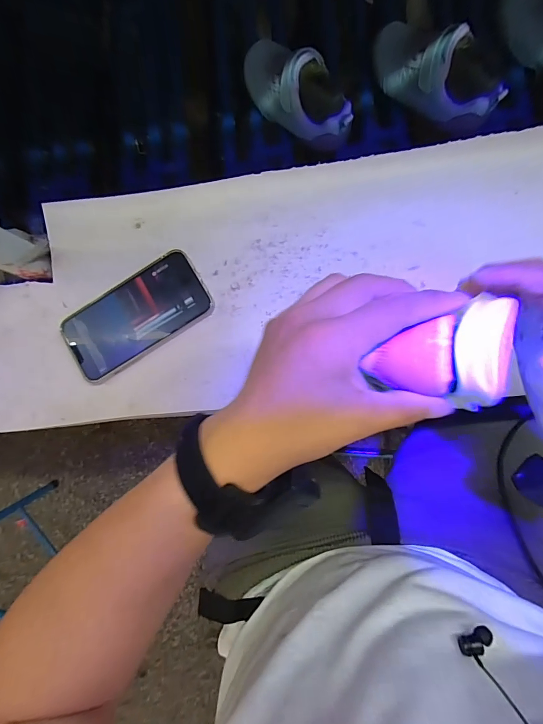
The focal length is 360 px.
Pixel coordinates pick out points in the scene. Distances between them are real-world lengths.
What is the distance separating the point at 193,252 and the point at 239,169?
0.514ft

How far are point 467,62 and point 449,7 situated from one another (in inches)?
6.02

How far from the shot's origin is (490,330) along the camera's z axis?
189mm

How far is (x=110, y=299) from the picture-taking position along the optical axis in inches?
15.60

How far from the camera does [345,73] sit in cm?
46.3

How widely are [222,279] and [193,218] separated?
0.260 ft

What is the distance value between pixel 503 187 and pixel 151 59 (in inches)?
18.54

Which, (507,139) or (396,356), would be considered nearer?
(396,356)

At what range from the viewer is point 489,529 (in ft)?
1.489

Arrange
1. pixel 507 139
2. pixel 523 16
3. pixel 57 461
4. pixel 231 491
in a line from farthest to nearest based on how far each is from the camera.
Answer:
pixel 57 461
pixel 523 16
pixel 507 139
pixel 231 491

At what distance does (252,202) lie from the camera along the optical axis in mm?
389

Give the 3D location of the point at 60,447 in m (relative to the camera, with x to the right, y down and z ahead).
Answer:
(-0.685, 0.278, 1.169)

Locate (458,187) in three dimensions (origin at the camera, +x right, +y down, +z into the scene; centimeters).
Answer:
(19.0, -17.8, 36.6)

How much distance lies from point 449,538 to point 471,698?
11.84 inches

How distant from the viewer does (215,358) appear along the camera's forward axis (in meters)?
0.391

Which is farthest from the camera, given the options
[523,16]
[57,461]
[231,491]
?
[57,461]

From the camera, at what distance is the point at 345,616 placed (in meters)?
0.296

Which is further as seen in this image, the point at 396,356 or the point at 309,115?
the point at 309,115

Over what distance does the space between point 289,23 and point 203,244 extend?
340 millimetres

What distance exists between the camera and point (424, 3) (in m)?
0.450

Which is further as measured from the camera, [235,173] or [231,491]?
[235,173]

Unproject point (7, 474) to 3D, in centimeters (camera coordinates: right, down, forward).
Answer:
(-87.2, 37.2, 119.1)

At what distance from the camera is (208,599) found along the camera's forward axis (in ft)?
1.474
